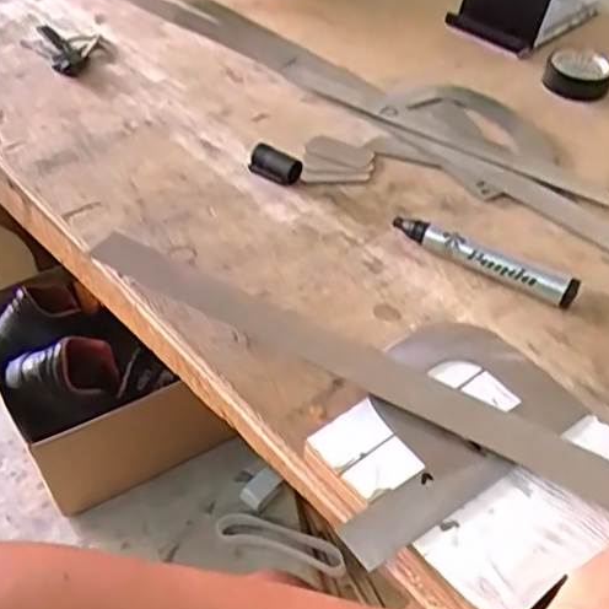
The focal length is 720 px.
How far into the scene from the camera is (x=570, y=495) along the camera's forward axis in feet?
1.075

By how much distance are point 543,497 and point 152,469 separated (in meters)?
0.947

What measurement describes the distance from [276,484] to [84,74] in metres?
0.738

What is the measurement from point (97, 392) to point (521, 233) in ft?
2.514

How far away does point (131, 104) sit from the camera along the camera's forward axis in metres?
0.568

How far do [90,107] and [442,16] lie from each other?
0.310m

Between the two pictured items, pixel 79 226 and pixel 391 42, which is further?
pixel 391 42

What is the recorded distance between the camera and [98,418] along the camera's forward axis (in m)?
1.022

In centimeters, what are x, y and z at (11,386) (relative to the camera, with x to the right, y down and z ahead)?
(-45.1, 12.6, 109.6)

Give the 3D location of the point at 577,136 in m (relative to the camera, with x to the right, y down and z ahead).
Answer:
(0.202, -0.123, 0.554)

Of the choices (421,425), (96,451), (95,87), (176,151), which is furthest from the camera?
(96,451)

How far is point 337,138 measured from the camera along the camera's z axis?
53.7 cm

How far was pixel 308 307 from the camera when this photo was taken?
43.2cm

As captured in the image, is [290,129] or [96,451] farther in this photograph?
[96,451]

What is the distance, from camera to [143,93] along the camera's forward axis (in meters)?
0.573

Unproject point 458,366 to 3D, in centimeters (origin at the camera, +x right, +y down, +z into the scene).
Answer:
(7.9, 3.2, 37.5)

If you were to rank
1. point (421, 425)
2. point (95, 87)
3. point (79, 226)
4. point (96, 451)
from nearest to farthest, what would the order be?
1. point (421, 425)
2. point (79, 226)
3. point (95, 87)
4. point (96, 451)

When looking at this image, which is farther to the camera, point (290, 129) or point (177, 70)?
point (177, 70)

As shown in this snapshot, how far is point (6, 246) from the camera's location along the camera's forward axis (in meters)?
1.252

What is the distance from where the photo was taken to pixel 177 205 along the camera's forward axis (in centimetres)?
48.6

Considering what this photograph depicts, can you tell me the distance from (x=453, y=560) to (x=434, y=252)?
8.21 inches

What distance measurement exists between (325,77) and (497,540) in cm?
39.6

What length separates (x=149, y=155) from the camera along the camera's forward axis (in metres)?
0.529
